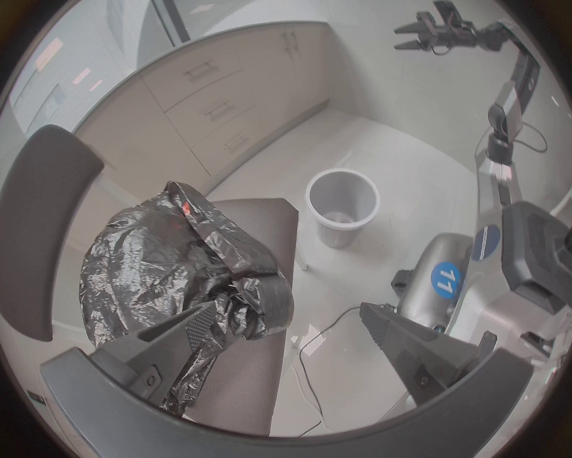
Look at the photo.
Query: Give me the range from the camera to pixel (336, 309). In millimeters, please. No need to be exact. Number only.
Result: 531
Query: Could you check which is nearer to the camera, pixel (360, 239) or pixel (293, 237)?
Result: pixel (293, 237)
Query: How much distance lies between pixel (379, 273) and pixel (293, 237), point to point (millimeters)? No need to be exact. Number only.
Result: 521
Query: Is it more than 700 mm from the camera to pixel (379, 273)?
Result: no
Query: which is nearer, pixel (350, 126) or pixel (270, 282)
Result: pixel (270, 282)
Query: Length of the straight line joining pixel (270, 282) and pixel (294, 132) (millimeters)? No need to be exact. Number only.
Result: 1249
